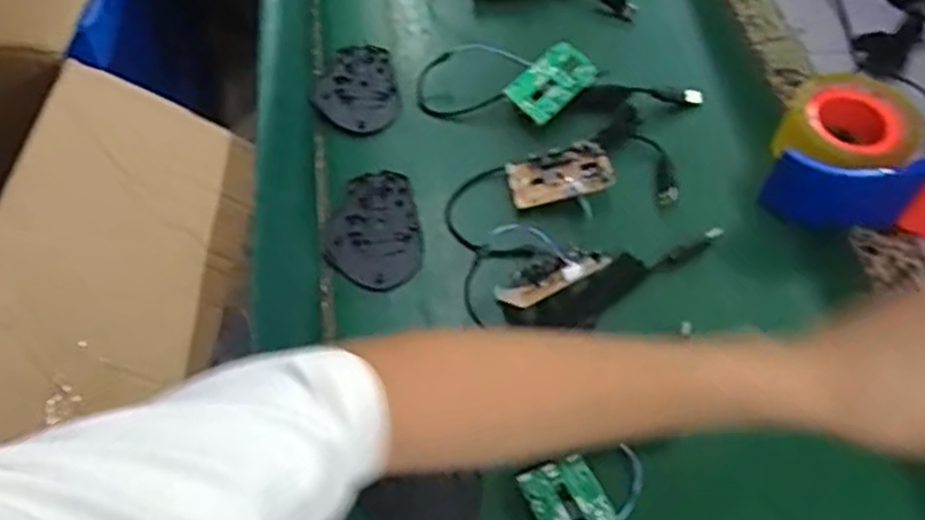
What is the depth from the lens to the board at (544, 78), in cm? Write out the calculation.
Edge pixels: (520, 110), (584, 53)
Actual size across the view ≈ 7.6 cm
Apparent size = √((584 − 520)² + (110 − 53)²) = 86 px
Focal length ≈ 750 px
Distance = focal length × actual size / apparent size = 750 × 7.6 / 86 = 66.3 cm
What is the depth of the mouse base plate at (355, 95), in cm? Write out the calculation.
Edge pixels: (357, 45), (357, 135)
Actual size across the view ≈ 8.1 cm
Apparent size = 135 − 45 = 90 px
Distance = focal length × actual size / apparent size = 750 × 8.1 / 90 = 67.5 cm
